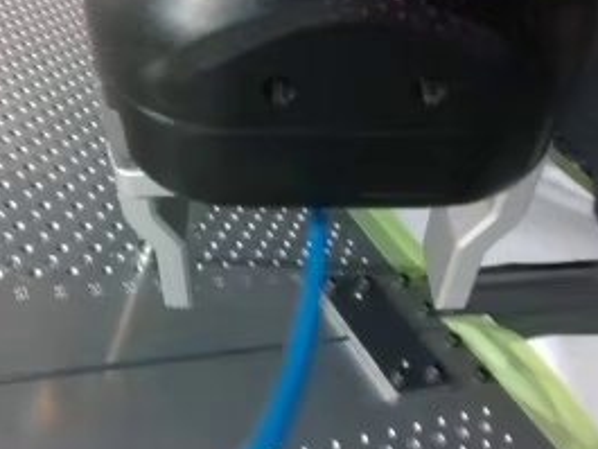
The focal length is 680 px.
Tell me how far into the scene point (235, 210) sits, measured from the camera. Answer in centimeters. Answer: Point (235, 210) sits about 49.6 cm away.
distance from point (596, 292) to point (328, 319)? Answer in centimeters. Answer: It comes to 32.9 cm.
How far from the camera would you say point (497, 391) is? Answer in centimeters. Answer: Its depth is about 44.5 cm.
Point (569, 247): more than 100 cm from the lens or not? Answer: No.
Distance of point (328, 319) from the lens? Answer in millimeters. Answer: Depth: 439 mm.
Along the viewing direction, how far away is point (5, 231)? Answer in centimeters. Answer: Estimated at 38.3 cm.
